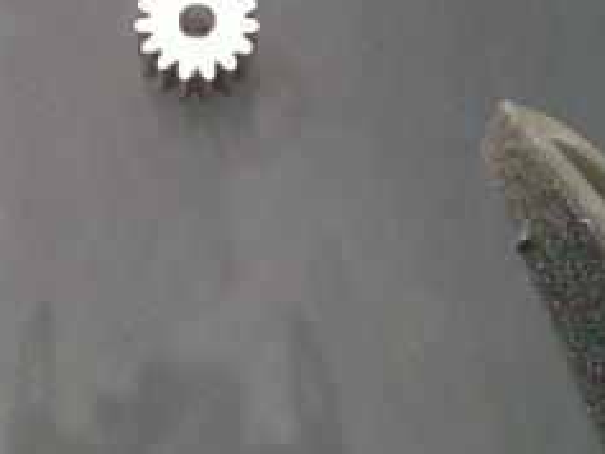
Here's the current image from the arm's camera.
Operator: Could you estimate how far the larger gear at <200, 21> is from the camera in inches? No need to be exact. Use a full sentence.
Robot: The larger gear at <200, 21> appears at a camera distance of 14in.
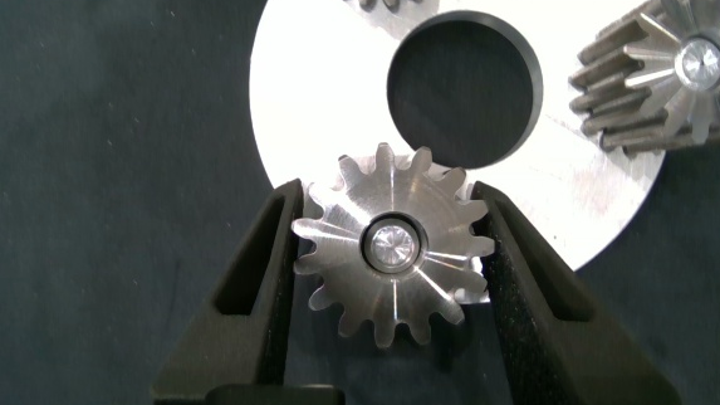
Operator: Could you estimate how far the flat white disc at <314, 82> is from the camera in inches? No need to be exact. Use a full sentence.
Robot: The flat white disc at <314, 82> appears at a camera distance of 5in.
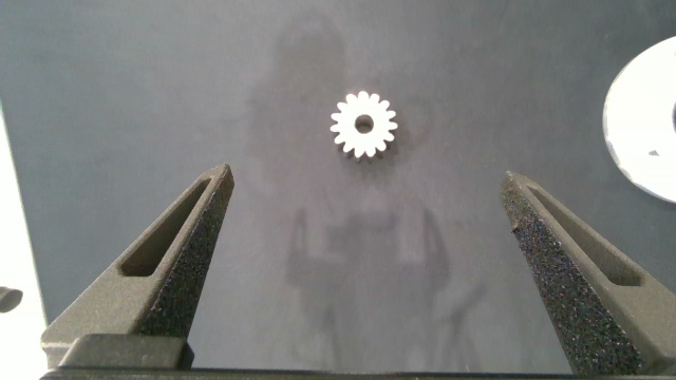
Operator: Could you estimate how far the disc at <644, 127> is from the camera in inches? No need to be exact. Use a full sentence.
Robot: The disc at <644, 127> appears at a camera distance of 11in.
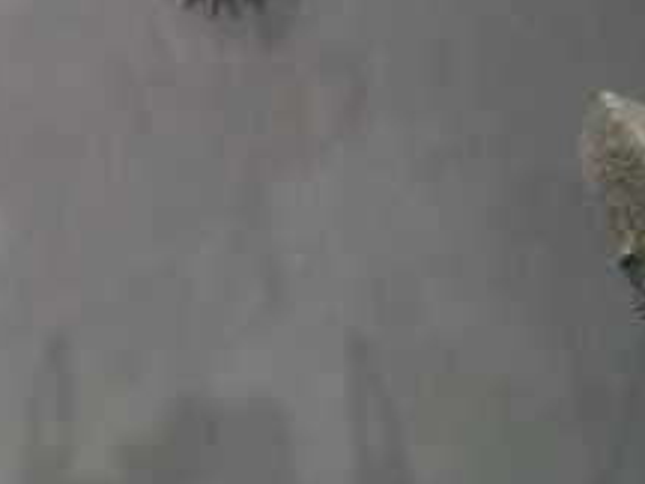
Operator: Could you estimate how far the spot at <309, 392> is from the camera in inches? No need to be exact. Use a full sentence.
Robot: The spot at <309, 392> appears at a camera distance of 14in.
